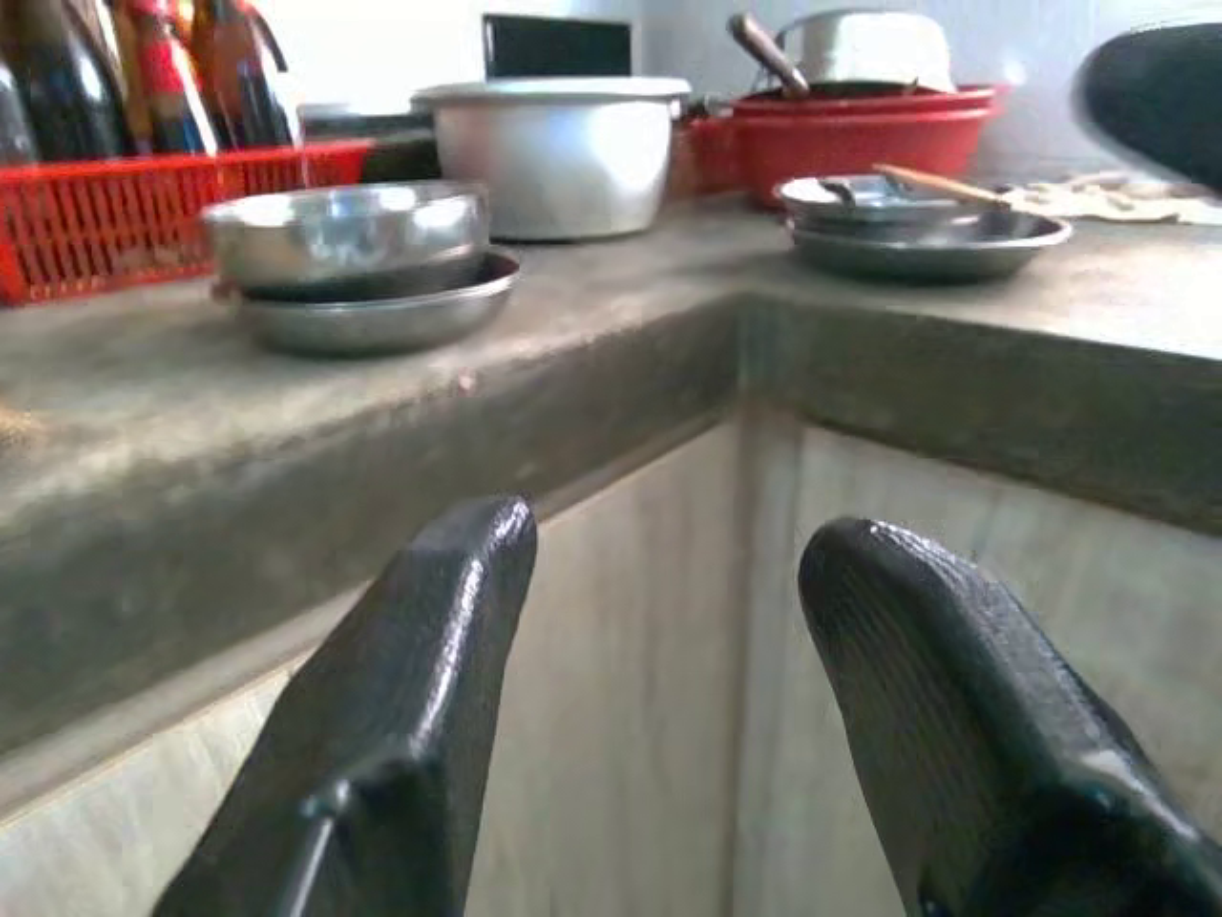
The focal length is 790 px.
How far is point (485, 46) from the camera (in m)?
0.97
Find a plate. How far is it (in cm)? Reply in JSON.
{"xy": [382, 325], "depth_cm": 37.6}
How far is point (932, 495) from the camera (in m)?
0.50
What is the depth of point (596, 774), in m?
0.54
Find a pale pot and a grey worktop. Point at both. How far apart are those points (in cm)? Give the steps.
Pale pot: pixel (554, 153), depth ≈ 62.1 cm
Grey worktop: pixel (575, 335), depth ≈ 40.7 cm
Gap across the image ≈ 18.2 cm
Depth gap = 62.1 - 40.7 = 21.4 cm
Distance = √(gap across the image² + depth gap²) = √(18.2² + 21.4²) = 28.1 cm
